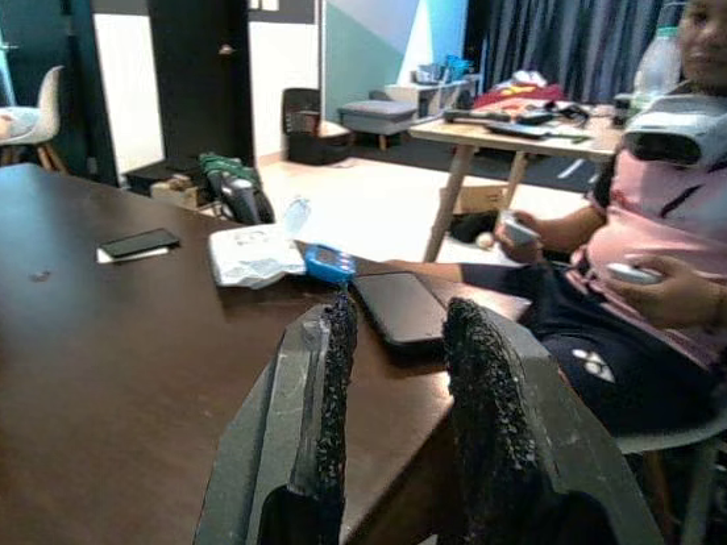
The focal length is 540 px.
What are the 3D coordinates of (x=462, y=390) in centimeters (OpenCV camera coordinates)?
(1.8, 2.2, 9.9)

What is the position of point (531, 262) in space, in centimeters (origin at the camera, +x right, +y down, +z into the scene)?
(29.9, -1.8, 95.7)

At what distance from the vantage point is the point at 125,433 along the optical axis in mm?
354

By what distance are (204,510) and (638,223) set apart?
89.7 cm

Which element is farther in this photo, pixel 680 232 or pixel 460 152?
pixel 460 152

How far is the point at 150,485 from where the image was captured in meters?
0.31

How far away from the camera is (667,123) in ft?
2.53

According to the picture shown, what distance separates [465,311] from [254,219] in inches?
31.46

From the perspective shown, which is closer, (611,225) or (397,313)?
(397,313)

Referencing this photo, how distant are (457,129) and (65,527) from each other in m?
1.27

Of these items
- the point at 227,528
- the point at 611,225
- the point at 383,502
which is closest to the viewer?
the point at 227,528

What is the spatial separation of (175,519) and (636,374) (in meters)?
0.66

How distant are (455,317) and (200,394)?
328mm

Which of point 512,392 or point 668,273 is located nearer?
point 512,392

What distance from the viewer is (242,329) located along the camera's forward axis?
47.8 cm

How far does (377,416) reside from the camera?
0.37 metres

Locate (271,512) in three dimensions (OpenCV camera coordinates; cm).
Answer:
(-1.1, 3.0, 6.7)

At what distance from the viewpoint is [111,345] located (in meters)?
0.45

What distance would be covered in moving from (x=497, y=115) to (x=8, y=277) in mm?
1221

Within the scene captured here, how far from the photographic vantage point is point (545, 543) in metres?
0.07

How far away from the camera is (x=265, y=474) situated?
6.8 centimetres

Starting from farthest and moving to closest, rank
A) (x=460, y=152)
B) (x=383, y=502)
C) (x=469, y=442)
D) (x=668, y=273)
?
(x=460, y=152)
(x=668, y=273)
(x=383, y=502)
(x=469, y=442)

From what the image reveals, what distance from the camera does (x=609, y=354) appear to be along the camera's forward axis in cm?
75.6
